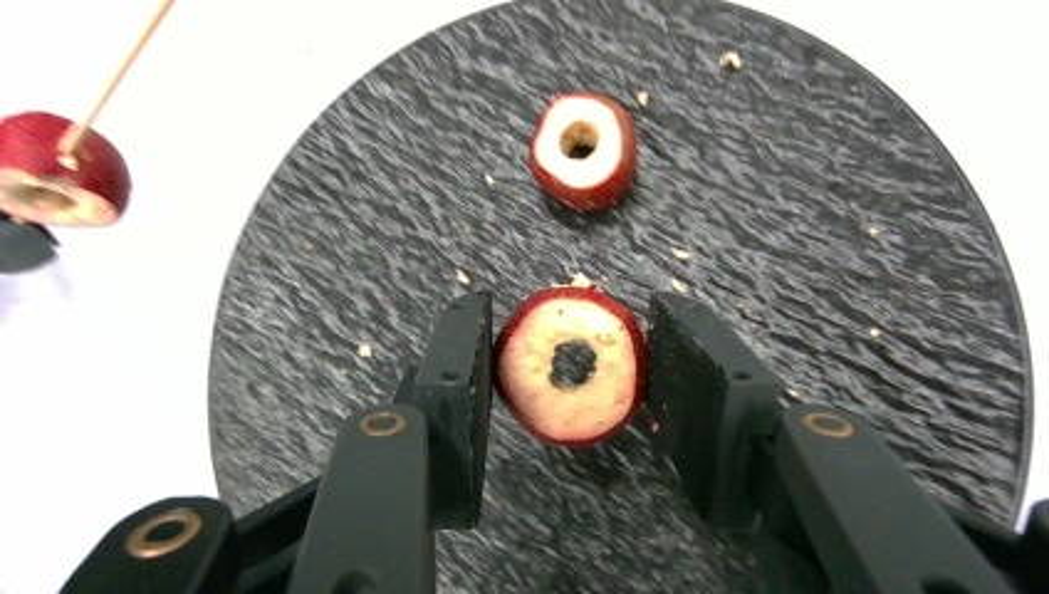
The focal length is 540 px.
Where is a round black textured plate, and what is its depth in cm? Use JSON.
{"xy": [807, 191], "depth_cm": 13.9}
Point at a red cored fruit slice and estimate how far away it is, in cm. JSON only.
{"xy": [587, 384], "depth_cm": 8.6}
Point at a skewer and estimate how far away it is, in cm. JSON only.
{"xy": [70, 142], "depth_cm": 12.3}
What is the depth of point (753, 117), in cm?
14.5
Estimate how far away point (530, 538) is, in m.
0.141
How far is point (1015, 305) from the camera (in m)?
0.118
